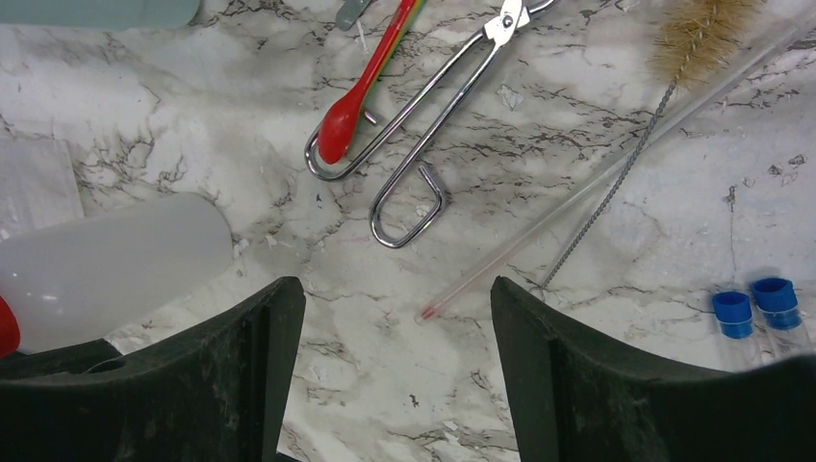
### If you had to move the bristle brush at x=703, y=28 by hand to line it up with the gripper, which sideways direction in the image would you move it?
left

### which way should the gripper go, right or left, to give the small vial at x=775, y=295 more room?
left

### In the image, going from the bristle brush at x=703, y=28 to the small vial at x=775, y=295, is the direction up or down?
down

